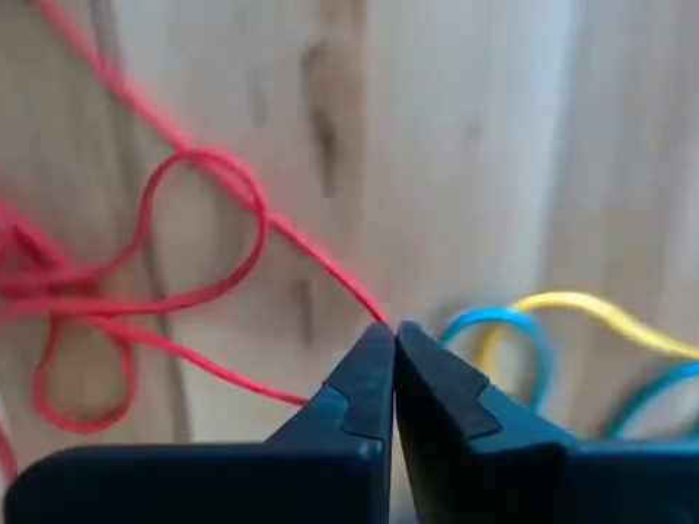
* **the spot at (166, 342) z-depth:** 0.110 metres
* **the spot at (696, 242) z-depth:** 0.115 metres
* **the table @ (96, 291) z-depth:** 0.105 metres
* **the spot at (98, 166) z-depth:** 0.096 metres
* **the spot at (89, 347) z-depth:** 0.109 metres
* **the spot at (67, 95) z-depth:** 0.091 metres
